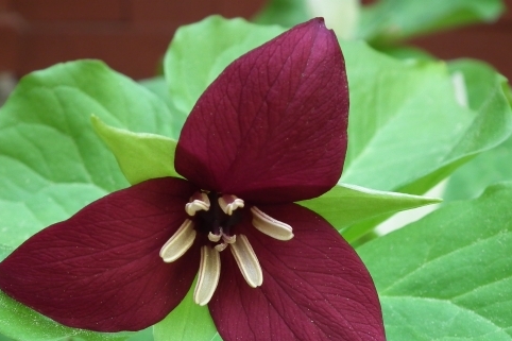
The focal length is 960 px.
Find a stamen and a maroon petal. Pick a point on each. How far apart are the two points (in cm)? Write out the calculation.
Stamen: at (207, 275), depth ≈ 18.5 cm
Maroon petal: at (105, 260), depth ≈ 17.3 cm
Difference across the image ≈ 1.8 cm
Depth difference = 18.5 − 17.3 = 1.2 cm
Total distance = √(difference across the image² + depth difference²) = √(1.8² + 1.2²) = 2.2 cm
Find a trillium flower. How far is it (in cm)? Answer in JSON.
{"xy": [229, 229], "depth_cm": 18.7}
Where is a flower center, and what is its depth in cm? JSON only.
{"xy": [219, 238], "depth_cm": 18.4}
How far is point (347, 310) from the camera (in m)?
0.177
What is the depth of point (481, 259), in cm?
19.5
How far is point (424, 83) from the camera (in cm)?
26.9
